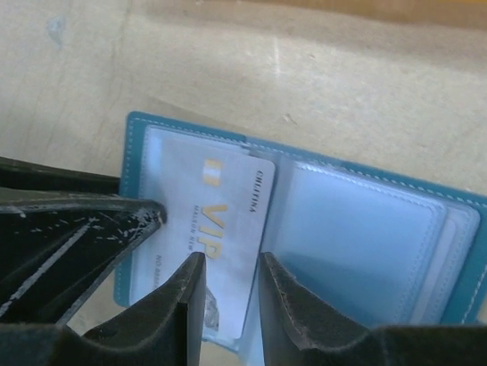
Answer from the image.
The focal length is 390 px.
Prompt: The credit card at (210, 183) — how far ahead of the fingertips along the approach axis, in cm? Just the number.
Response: 3.8

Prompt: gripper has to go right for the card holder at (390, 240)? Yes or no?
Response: Yes

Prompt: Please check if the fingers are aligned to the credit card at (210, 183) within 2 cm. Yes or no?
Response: Yes

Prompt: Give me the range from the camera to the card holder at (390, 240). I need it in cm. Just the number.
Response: 14.2

